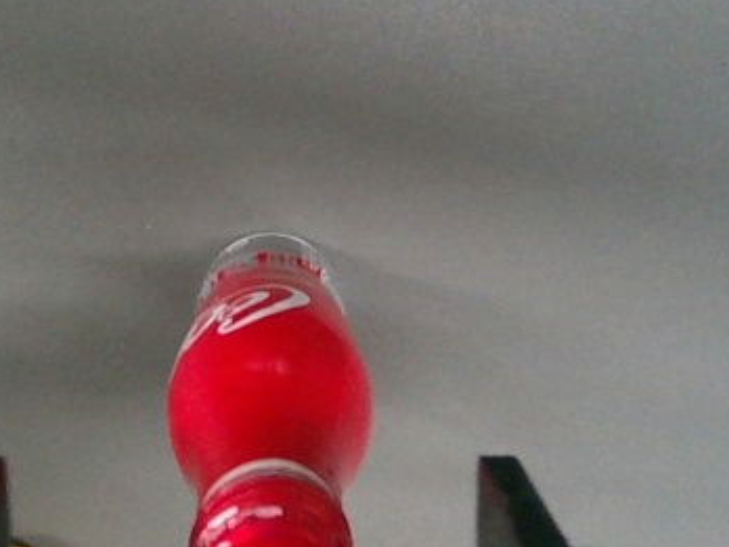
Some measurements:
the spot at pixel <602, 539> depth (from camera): 34 centimeters
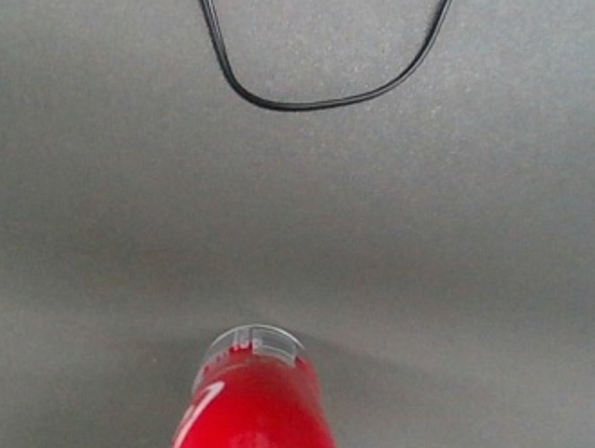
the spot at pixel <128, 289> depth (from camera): 30 centimeters
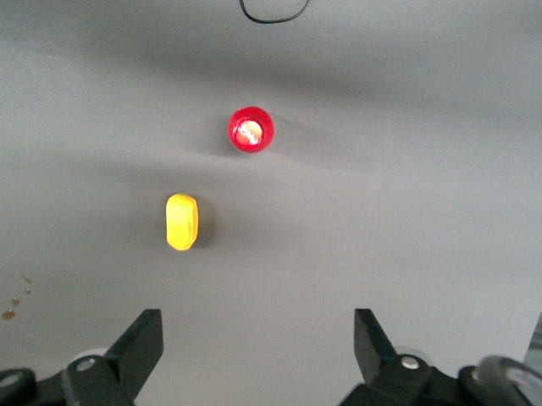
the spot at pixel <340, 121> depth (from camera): 46 centimeters
